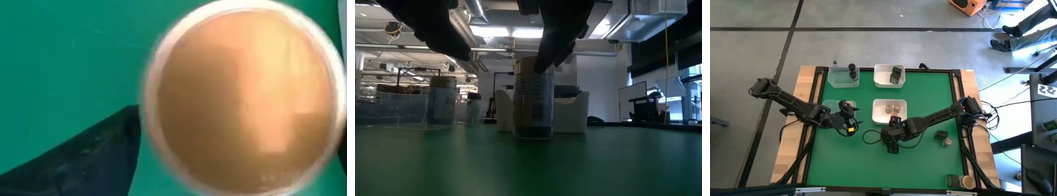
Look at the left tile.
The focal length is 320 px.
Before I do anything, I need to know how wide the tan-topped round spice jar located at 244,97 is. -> 5.7 cm
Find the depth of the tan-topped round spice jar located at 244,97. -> 8.5 cm
